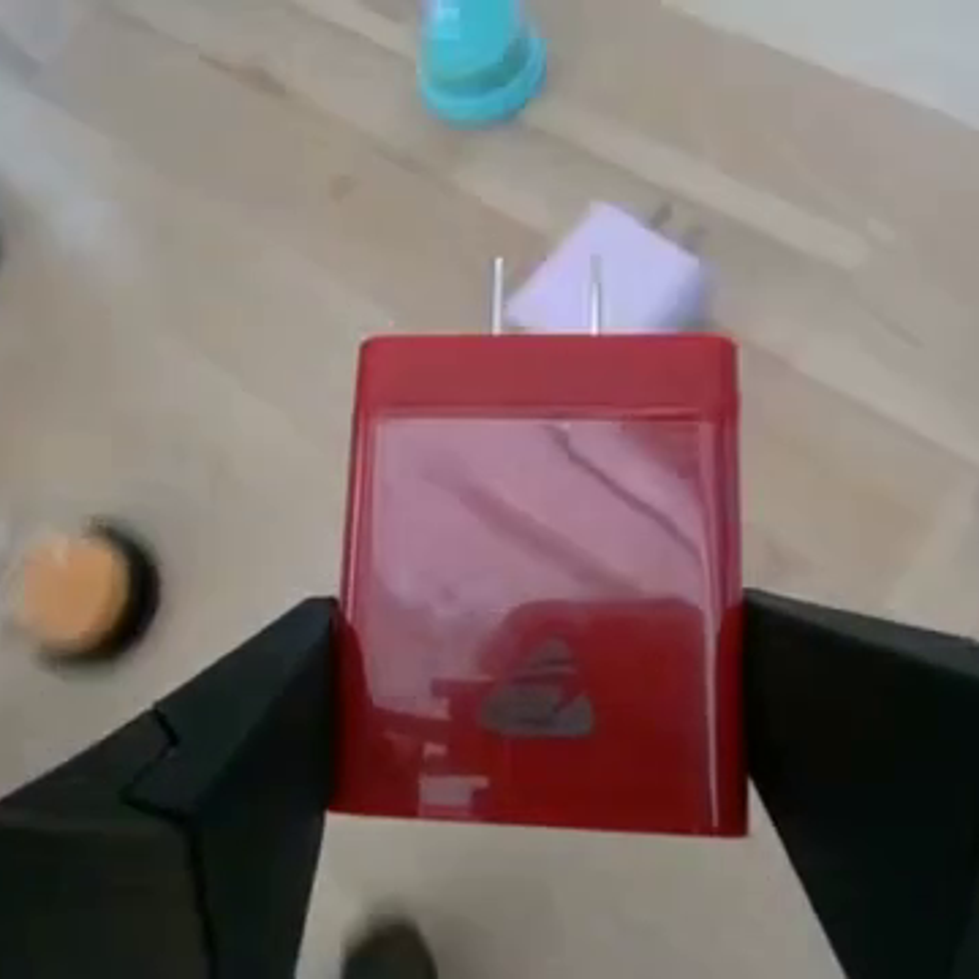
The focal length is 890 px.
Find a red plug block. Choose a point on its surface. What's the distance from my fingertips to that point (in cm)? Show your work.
Where the fingertips would meet: at (540, 637), depth: about 10.9 cm
Red plug block: at (542, 594), depth: about 9.1 cm
Ahead = object depth - fingertip depth = 9.1 - 10.9 = -1.8 cm
Right of the fingertips: about -0.2 cm
Down from the fingertips: about -0.7 cm
Straight-line distance = sqrt(ahead^2 + right^2 + down^2) = sqrt((-1.8)^2 + (-0.2)^2 + (-0.7)^2) = 1.9 cm
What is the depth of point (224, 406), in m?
0.285
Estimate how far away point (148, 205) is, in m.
0.318
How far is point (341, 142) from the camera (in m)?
0.306
